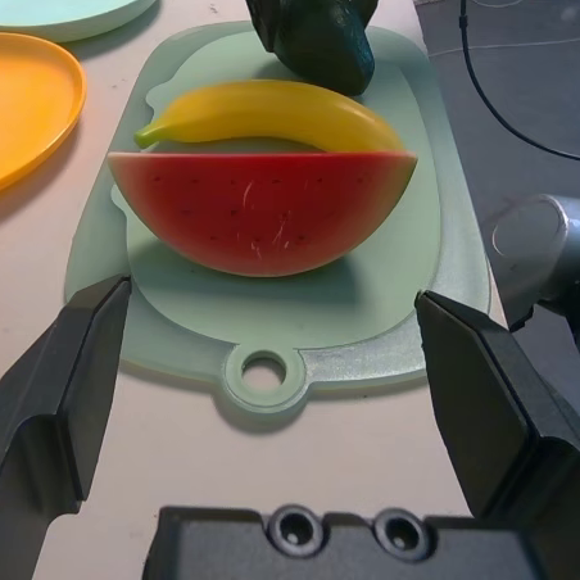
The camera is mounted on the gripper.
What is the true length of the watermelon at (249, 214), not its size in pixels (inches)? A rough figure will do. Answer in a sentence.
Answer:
The maximum extent of the watermelon at (249, 214) is roughly 4 in.
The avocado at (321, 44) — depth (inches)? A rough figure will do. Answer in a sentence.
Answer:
The avocado at (321, 44) has a depth from the camera of 13 in.
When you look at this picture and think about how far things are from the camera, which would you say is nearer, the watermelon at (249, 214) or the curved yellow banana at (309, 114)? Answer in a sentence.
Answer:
Measured from the camera, the closer of the watermelon at (249, 214) and the curved yellow banana at (309, 114) is the watermelon.
